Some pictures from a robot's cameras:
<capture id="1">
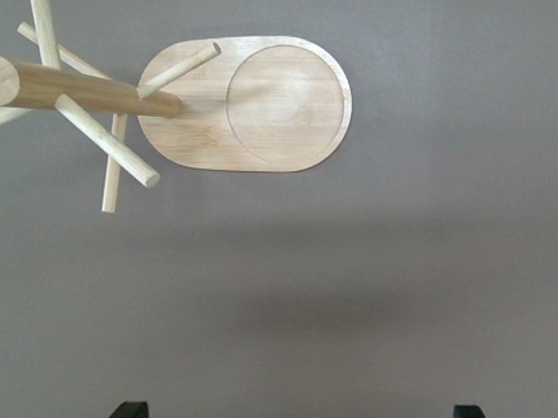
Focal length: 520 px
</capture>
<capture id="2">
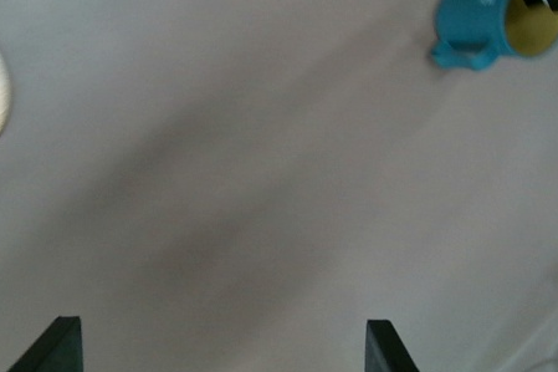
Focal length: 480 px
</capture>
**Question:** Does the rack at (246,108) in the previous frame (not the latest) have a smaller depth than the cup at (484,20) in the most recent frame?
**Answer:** no

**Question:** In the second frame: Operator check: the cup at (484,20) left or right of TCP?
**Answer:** right

